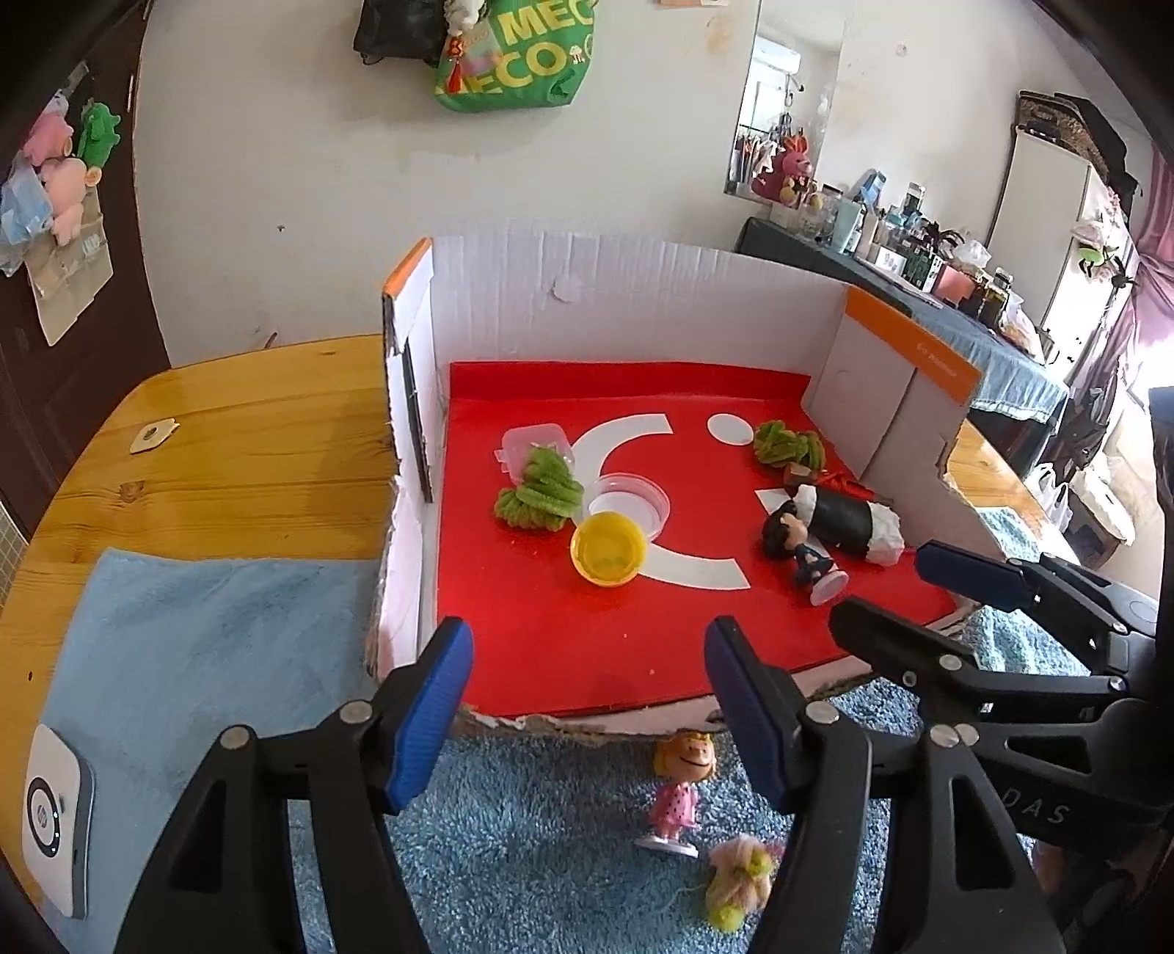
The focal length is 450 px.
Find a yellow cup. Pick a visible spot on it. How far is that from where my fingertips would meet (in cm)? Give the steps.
Where the fingertips would meet: at (587, 626), depth ≈ 13.1 cm
Yellow cup: at (609, 548), depth ≈ 18.3 cm
Forward = object depth − fingertip depth = 18.3 − 13.1 = 5.2 cm
Right of the fingertips ≈ 0.9 cm
Down from the fingertips ≈ -1.9 cm
Straight-line distance = √(forward² + right² + down²) = √(5.2² + 0.9² + (-1.9)²) = 5.6 cm
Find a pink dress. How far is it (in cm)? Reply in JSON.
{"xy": [674, 809], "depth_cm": 11.9}
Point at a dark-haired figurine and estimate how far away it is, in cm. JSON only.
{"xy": [784, 534], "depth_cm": 20.0}
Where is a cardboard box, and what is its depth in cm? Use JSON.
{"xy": [890, 392], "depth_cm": 23.4}
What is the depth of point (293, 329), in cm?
104.5
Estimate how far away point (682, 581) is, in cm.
19.3
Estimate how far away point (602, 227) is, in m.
1.056
